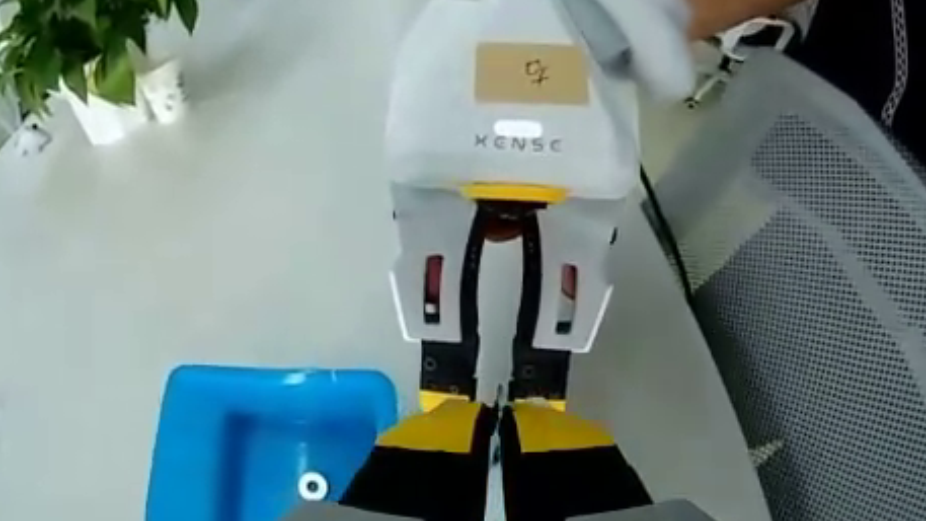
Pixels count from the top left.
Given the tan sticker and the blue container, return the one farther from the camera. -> blue container
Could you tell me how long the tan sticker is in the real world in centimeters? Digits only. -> 2.5
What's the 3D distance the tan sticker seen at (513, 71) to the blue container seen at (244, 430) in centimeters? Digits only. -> 23.1
